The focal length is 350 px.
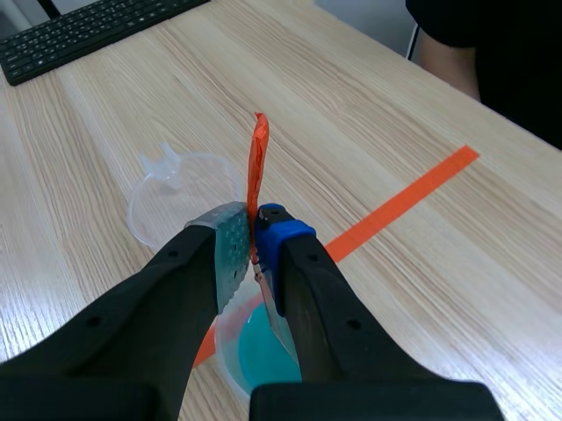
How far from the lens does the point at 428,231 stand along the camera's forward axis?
33.0cm

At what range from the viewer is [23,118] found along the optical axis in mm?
487

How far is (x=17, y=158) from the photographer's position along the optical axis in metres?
0.446

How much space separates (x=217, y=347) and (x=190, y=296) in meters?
0.230

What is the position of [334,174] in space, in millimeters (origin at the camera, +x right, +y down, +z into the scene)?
(52, -37, 377)

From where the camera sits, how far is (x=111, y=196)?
0.395 m

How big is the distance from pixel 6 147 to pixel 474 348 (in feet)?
1.951

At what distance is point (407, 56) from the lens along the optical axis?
0.677 meters

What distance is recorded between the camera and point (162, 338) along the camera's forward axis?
0.077m

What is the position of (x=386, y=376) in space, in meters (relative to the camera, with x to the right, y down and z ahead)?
(0.016, 0.027, 0.055)

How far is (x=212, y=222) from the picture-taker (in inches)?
4.27

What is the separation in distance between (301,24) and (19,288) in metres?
0.508

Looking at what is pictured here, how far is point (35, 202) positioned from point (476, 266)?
0.484 meters

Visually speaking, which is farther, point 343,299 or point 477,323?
point 477,323

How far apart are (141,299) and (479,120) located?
0.429 meters

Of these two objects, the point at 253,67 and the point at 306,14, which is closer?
the point at 253,67

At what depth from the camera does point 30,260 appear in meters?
0.362

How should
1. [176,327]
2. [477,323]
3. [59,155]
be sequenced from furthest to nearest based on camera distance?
[59,155], [477,323], [176,327]

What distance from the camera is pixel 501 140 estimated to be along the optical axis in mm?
376

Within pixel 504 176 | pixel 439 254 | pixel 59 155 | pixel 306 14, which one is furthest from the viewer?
pixel 306 14

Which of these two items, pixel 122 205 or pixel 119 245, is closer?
pixel 119 245

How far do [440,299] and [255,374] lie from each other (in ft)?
0.549

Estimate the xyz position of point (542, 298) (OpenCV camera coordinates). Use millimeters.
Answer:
(216, 76, 286)
